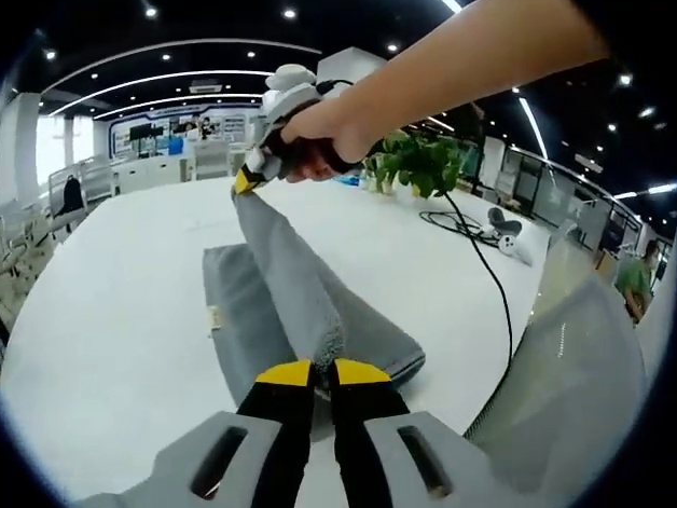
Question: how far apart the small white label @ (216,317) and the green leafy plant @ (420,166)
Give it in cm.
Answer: 77.2 cm

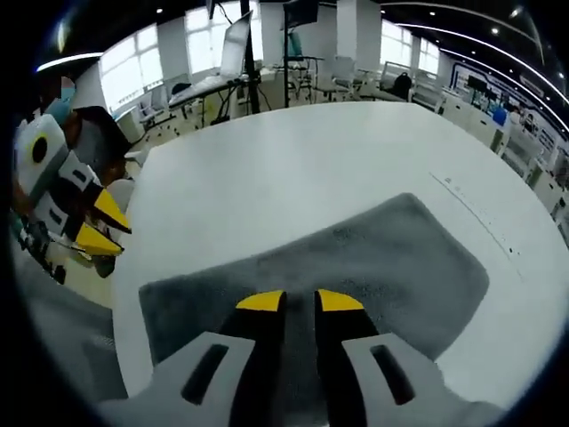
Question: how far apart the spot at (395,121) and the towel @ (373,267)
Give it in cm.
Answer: 52.0 cm

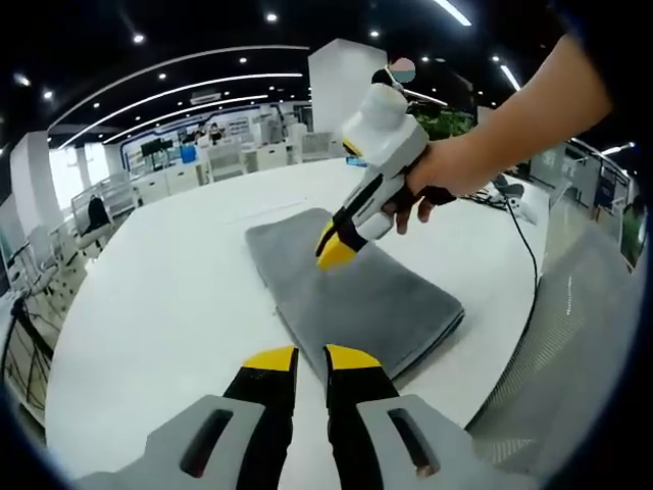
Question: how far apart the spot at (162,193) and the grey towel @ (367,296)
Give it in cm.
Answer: 294.2 cm

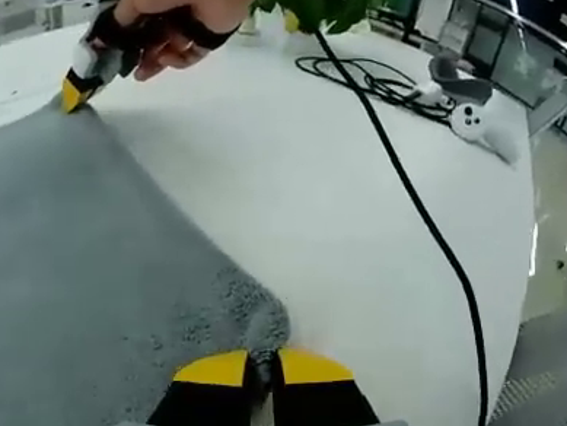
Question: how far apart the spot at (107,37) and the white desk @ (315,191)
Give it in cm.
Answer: 21.1 cm

